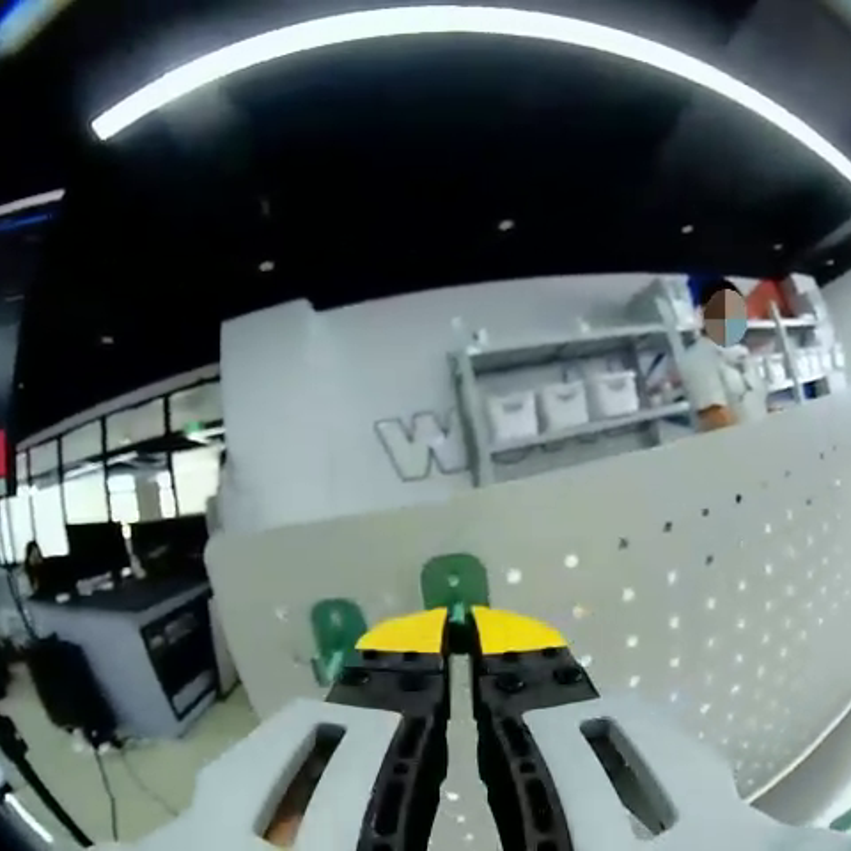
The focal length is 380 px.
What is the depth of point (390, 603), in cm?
14.4
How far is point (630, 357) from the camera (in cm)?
275.9
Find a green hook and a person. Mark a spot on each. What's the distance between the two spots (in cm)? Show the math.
Green hook: pixel (451, 580), depth ~ 12.8 cm
Person: pixel (713, 355), depth ~ 127.6 cm
Gap in the image plane ~ 115.8 cm
Depth gap = 127.6 - 12.8 = 114.8 cm
Straight-line distance = sqrt(gap in the image plane**2 + depth gap**2) = sqrt(115.8**2 + 114.8**2) = 163.1 cm
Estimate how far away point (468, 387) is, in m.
2.022
